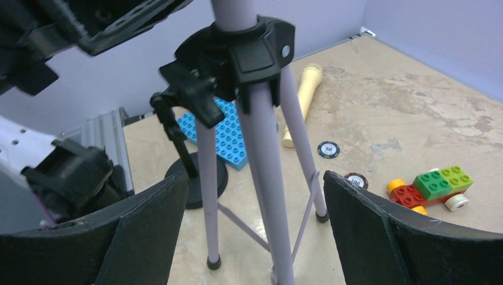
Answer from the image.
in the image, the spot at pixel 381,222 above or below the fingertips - below
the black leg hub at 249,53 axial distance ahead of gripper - 31mm
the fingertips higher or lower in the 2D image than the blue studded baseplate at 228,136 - lower
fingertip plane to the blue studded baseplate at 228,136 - 273mm
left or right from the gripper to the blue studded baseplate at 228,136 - left
